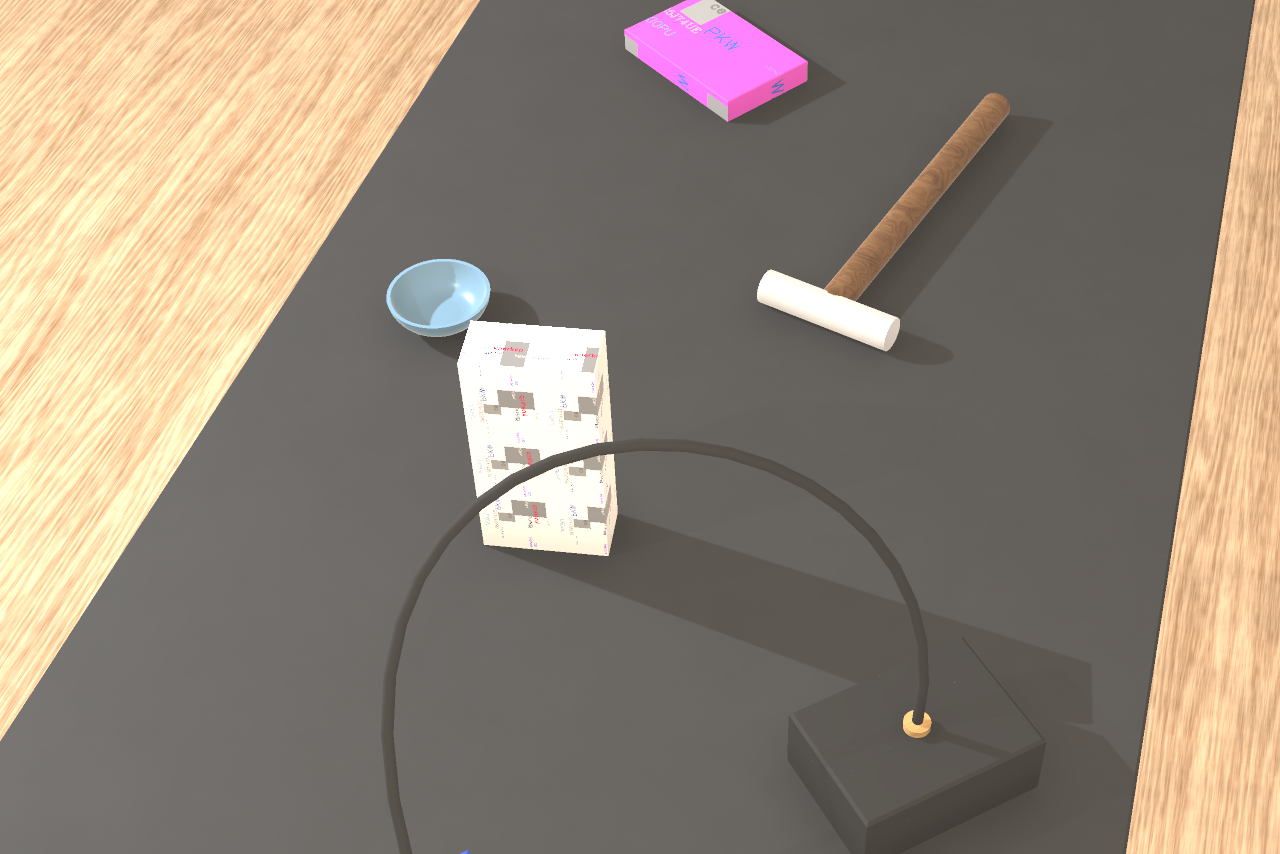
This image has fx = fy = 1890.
Query: distance from the bowl at pixel 438,297 to the hammer at pixel 883,242?
Result: 0.35 m
Query: how far away is the hammer at pixel 883,242 from the camera in this shot
Result: 1.48 m
Query: Can you see whether point 566,15 or point 1183,295 is farther from the camera?
Result: Point 566,15
